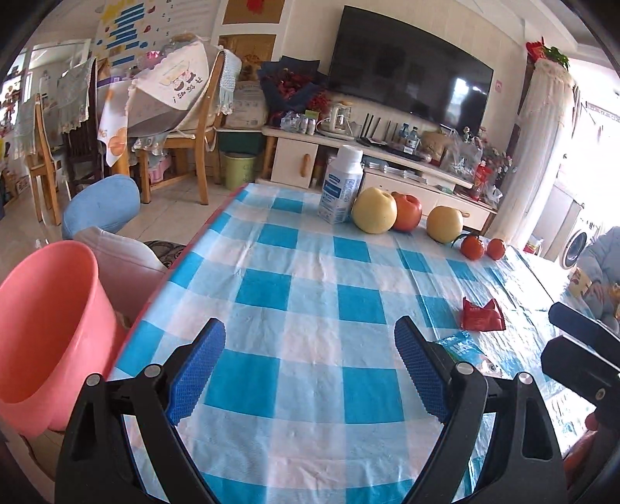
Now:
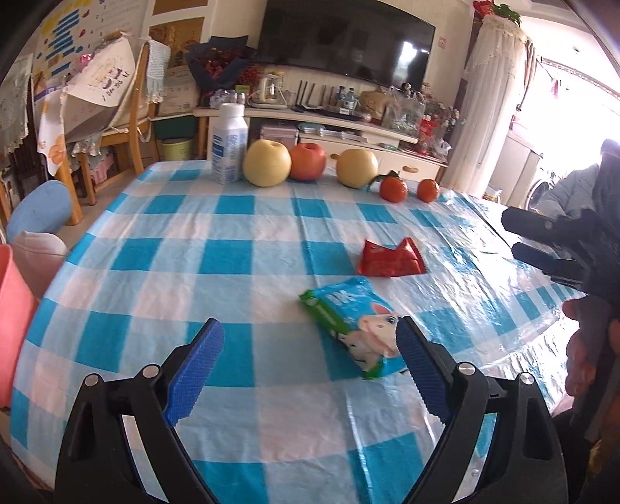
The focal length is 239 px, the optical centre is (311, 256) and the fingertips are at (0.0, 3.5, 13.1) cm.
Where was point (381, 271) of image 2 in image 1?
[475, 326]
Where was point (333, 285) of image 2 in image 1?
[448, 338]
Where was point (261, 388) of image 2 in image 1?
[409, 422]
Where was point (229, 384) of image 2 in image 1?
[384, 420]
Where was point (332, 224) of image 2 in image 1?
[434, 279]
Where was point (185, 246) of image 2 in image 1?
[318, 289]
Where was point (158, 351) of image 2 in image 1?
[318, 395]
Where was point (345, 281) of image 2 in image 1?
[454, 334]
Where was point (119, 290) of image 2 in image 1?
[256, 328]
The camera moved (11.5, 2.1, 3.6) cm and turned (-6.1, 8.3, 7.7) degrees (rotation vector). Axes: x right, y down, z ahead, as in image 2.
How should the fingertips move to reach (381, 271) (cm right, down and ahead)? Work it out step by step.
Match in image 1: (475, 326)
Lens distortion: too large to triangulate
Estimated depth ≈ 26.1 cm
Right of the camera ≈ 7.8 cm
Down from the camera ≈ 1.6 cm
Offset = (right, down, depth) - fingertips = (7.8, 1.6, 26.1) - (0.0, 3.5, 13.1) = (7.8, -1.9, 13.0) cm
Would the fingertips close on that exact spot? no
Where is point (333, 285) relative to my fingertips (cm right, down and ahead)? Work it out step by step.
Match in image 1: (448, 338)
Lens distortion: too large to triangulate
Estimated depth ≈ 22.8 cm
Right of the camera = (x - centre x) × depth / focal length = (333 - 311) × 22.8 / 239 = 2.1 cm
Down from the camera = (y - centre y) × depth / focal length = (285 - 256) × 22.8 / 239 = 2.8 cm
Offset = (right, down, depth) - fingertips = (2.1, 2.8, 22.8) - (0.0, 3.5, 13.1) = (2.1, -0.7, 9.7) cm
Would the fingertips close on that exact spot? no
